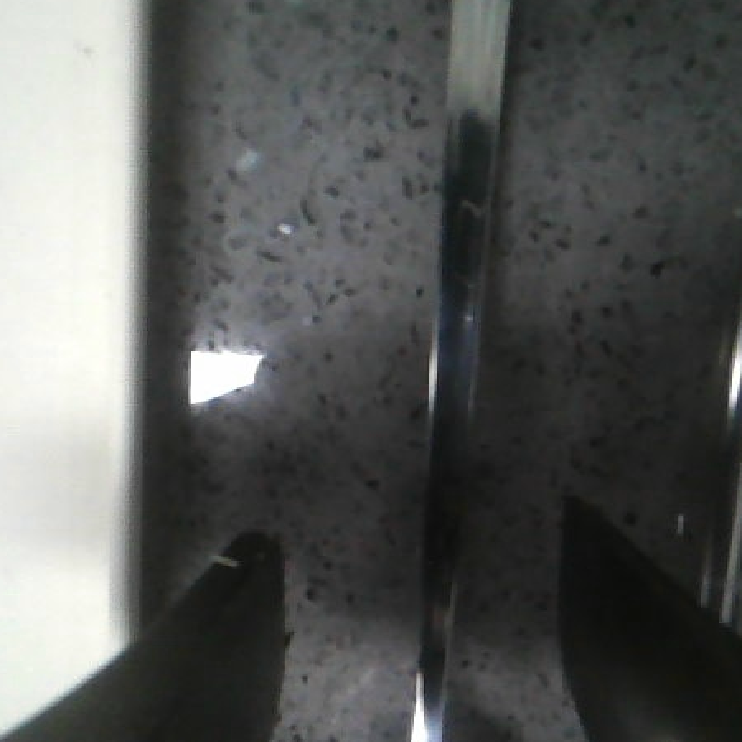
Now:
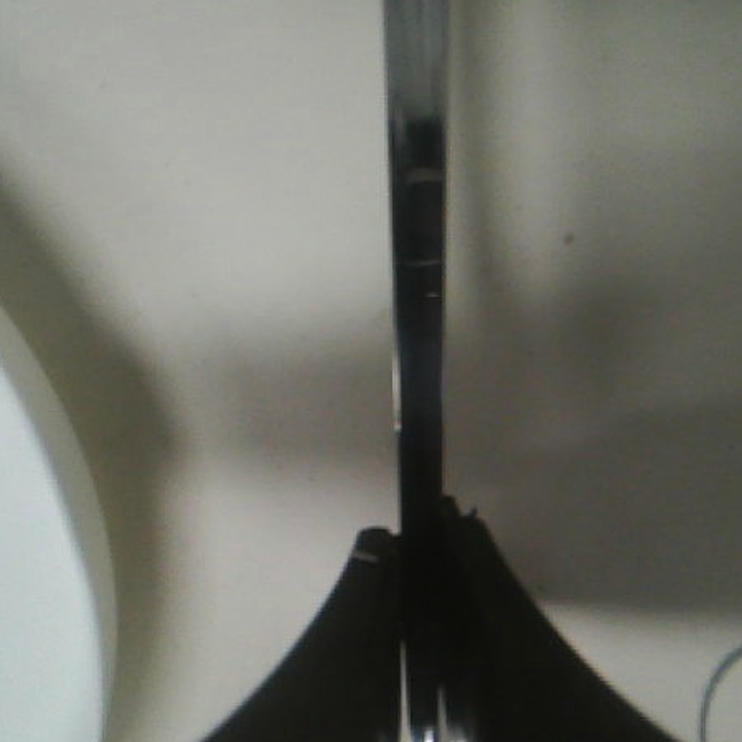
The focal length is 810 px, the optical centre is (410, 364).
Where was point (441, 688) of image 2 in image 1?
on the gripper
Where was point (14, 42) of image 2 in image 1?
out of view
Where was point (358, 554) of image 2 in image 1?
on the gripper
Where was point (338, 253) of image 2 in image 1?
out of view
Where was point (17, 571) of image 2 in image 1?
out of view
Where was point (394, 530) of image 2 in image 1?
on the gripper
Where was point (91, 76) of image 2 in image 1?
out of view
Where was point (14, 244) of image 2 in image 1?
out of view
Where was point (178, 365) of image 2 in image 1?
out of view
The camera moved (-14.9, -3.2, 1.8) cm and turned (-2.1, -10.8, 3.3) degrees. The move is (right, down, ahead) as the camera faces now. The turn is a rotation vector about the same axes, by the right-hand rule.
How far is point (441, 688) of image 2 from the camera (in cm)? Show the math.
Match in image 1: it moves with the camera, so can't triangulate
Depth ≈ 9.7 cm
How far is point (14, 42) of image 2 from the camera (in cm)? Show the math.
Match in image 1: out of view, so can't triangulate
Depth ≈ 12.9 cm
